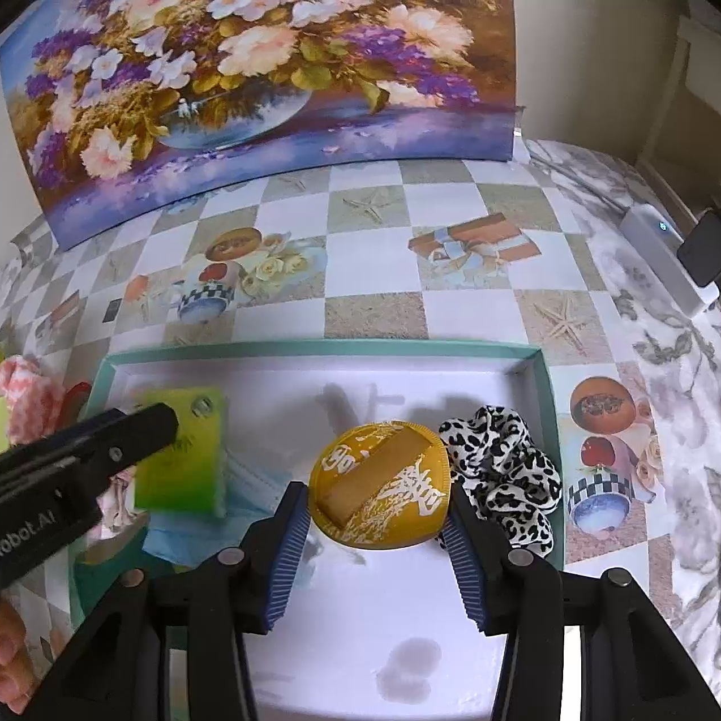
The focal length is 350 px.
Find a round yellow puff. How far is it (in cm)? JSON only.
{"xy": [379, 490], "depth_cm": 10.8}
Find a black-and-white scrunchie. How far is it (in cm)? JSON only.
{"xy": [506, 476], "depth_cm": 15.5}
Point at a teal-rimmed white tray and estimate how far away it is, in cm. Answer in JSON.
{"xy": [320, 348], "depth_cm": 19.1}
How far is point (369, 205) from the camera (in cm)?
26.1
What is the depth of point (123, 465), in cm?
10.1
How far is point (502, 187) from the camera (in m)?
0.26
